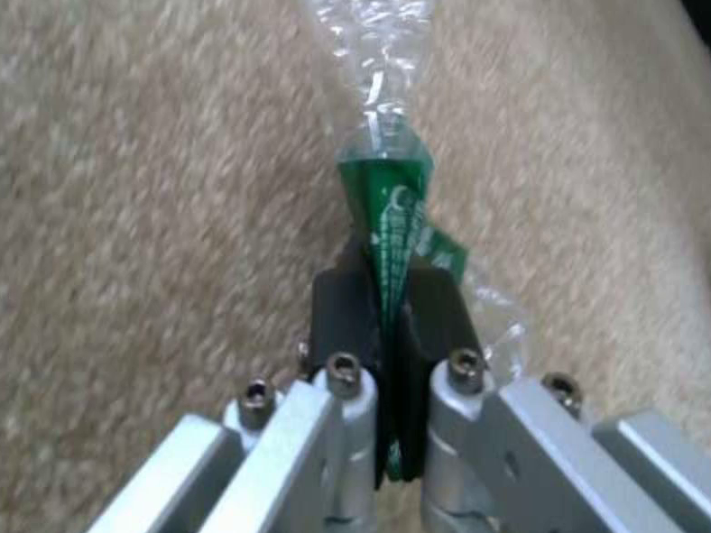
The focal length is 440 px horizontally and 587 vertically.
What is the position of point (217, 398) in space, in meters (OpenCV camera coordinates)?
(-0.034, 0.024, 0.106)

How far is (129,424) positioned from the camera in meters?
0.093

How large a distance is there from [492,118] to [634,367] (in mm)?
127

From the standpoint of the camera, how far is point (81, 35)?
107 mm

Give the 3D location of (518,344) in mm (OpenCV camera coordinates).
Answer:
(65, 23, 180)

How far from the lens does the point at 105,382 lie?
0.092 meters

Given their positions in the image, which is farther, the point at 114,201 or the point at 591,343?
the point at 591,343

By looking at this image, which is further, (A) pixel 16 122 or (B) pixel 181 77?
(B) pixel 181 77

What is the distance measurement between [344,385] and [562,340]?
14.8 cm

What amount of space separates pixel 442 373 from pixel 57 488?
0.079m

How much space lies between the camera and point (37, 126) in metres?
0.095

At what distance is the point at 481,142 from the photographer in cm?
21.0

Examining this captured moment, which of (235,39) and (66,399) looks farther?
(235,39)

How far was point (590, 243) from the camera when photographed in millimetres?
252

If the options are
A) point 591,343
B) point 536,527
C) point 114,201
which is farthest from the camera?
point 591,343

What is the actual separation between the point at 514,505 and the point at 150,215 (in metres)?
0.094

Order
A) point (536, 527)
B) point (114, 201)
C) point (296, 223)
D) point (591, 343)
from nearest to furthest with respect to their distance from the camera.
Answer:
point (536, 527)
point (114, 201)
point (296, 223)
point (591, 343)

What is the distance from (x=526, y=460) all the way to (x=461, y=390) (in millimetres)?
18

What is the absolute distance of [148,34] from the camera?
0.119 m

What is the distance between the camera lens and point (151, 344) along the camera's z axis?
10.0 cm

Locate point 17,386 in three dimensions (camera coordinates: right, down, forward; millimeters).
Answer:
(-66, 18, 82)

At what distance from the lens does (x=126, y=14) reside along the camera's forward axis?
0.384 feet

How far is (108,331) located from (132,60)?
56mm
